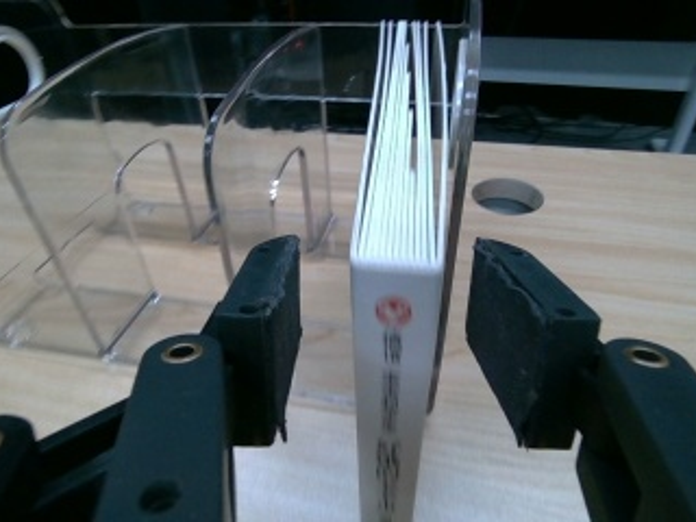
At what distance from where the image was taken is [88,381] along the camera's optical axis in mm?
229

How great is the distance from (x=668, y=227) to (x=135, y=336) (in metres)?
0.33

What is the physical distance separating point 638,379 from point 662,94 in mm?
1949

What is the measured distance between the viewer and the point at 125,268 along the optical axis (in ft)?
0.78

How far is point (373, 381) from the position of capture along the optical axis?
3.79 inches

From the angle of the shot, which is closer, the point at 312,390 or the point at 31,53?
the point at 312,390

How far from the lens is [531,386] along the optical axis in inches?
3.05

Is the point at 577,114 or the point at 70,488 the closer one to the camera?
the point at 70,488

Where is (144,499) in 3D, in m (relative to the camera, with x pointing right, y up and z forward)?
(-0.020, -0.024, 0.047)

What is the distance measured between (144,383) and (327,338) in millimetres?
181

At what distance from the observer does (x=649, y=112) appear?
5.509ft

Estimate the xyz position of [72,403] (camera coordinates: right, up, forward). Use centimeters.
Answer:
(-12.9, -6.7, 22.0)

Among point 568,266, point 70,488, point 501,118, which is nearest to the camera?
point 70,488

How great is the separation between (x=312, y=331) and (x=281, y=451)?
0.216 ft

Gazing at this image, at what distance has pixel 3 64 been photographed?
9.65 inches

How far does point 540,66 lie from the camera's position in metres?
1.57

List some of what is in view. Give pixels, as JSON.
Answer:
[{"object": "clear rack", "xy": [103, 218]}]

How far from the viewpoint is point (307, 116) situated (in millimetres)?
254
